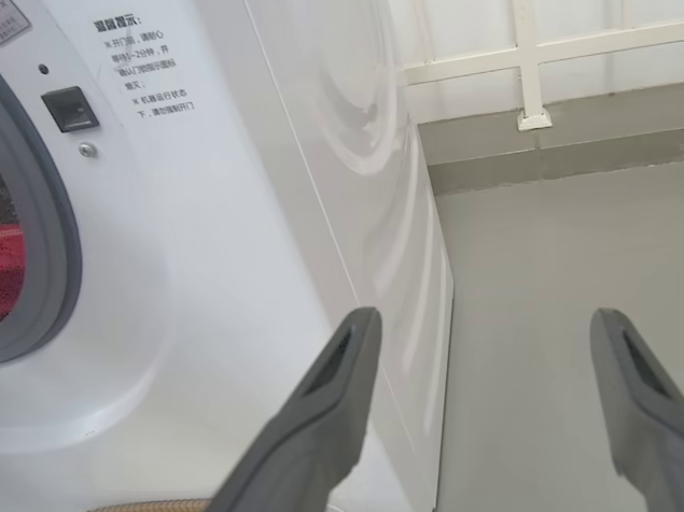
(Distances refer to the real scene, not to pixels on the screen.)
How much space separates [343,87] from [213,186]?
7.02 inches

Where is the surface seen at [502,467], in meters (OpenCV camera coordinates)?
(0.177, 0.240, 0.566)

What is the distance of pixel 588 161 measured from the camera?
104.8 cm

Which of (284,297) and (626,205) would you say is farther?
(626,205)

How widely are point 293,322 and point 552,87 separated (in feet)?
3.73

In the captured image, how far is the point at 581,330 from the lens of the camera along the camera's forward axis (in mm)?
697

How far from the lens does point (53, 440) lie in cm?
48.8

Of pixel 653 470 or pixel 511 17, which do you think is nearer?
pixel 653 470

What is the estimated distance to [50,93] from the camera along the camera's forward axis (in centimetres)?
31.9

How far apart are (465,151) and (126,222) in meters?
0.93

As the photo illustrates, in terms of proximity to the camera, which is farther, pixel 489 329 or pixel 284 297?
pixel 489 329

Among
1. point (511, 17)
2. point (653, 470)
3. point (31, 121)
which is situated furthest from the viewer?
point (511, 17)

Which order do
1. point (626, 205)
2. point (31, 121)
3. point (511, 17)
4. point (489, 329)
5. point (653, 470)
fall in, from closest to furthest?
point (653, 470)
point (31, 121)
point (489, 329)
point (626, 205)
point (511, 17)

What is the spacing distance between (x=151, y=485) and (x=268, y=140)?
349 millimetres

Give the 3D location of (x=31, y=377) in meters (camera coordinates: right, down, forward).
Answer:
(-0.238, 0.096, 0.469)

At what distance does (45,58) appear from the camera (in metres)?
0.31

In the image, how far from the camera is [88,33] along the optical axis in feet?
0.90

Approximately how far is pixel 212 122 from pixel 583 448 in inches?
20.01

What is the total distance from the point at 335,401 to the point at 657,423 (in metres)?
0.05

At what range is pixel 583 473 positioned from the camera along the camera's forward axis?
0.52 m

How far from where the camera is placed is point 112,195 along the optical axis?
13.69 inches

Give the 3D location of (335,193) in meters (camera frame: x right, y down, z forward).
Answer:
(-0.004, -0.044, 0.389)

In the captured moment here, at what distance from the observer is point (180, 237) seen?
0.33m
